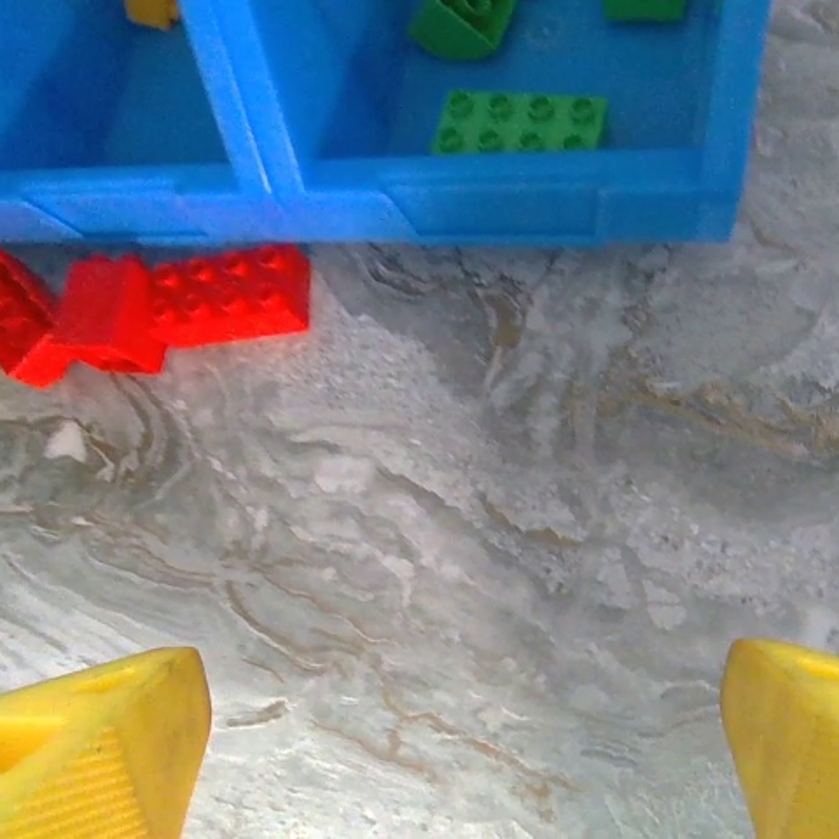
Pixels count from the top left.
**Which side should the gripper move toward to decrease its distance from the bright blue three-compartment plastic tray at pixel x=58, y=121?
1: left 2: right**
1

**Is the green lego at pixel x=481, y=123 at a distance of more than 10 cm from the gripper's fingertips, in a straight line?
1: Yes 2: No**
1

